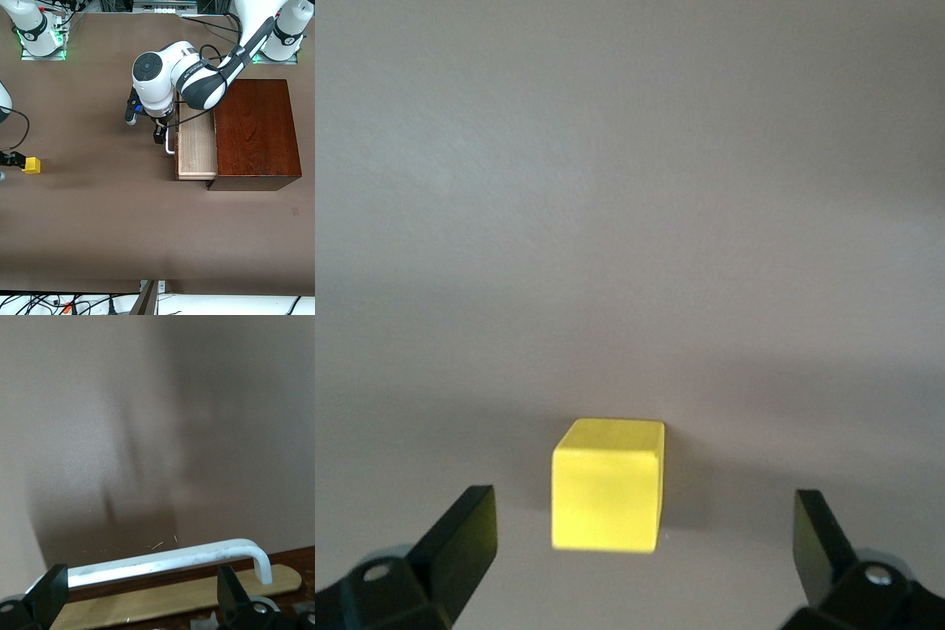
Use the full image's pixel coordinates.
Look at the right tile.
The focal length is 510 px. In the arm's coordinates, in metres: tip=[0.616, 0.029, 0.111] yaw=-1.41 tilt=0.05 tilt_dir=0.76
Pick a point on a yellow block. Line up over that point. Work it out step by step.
Yellow block: at (607, 486)
Where the gripper would land: (668, 411)
Offset right in the picture ≈ -0.026 m
Offset up in the picture ≈ -0.023 m
Picture right, in the arm's axes = (cos(yaw), sin(yaw)) = (cos(-1.41), sin(-1.41)) = (0.160, -0.987)
Picture up, in the arm's axes = (-sin(yaw), cos(yaw)) = (0.987, 0.160)
Move = offset right * picture right + offset up * picture up = -0.026 * (0.160, -0.987) + (-0.023) * (0.987, 0.160) = (-0.027, 0.022) m
New position = tip + move = (0.616, 0.029) + (-0.027, 0.022) = (0.589, 0.051) m
Length of the move = sqrt((-0.027)^2 + 0.022^2) = 0.035 m
Lined up before moving (within 0.02 m)? 0.035 >= 0.02, so no
